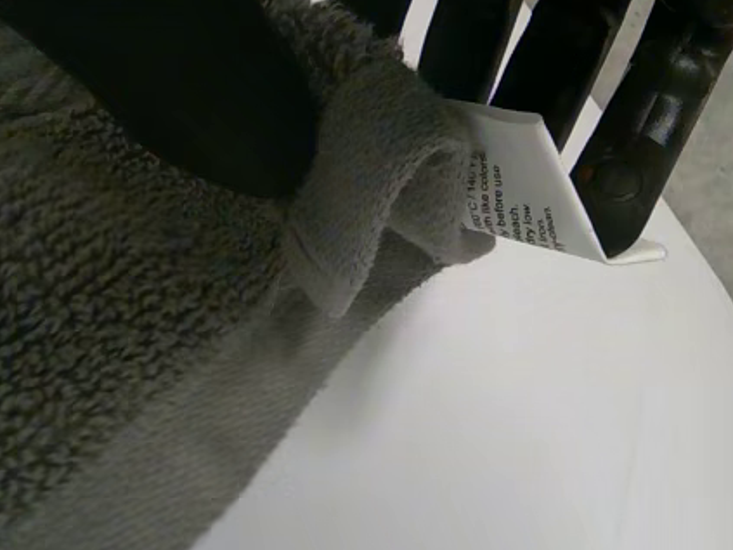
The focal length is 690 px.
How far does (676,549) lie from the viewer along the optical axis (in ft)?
0.961

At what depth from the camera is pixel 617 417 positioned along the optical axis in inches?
11.86

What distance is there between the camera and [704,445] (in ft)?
1.211

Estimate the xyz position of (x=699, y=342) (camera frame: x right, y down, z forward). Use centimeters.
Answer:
(21.9, 4.4, 44.0)

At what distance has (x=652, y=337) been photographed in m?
0.378

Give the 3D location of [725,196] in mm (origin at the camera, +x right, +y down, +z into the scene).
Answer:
(288, -62, 530)

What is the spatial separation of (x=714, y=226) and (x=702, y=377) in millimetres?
184

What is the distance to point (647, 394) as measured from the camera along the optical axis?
13.30 inches

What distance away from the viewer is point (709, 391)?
41.6 centimetres

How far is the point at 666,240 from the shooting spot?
496 millimetres

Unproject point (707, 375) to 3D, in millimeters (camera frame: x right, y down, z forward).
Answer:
(217, 64, 425)

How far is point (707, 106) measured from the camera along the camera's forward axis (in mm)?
504

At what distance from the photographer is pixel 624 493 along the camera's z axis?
27.7cm

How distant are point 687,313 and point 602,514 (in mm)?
239
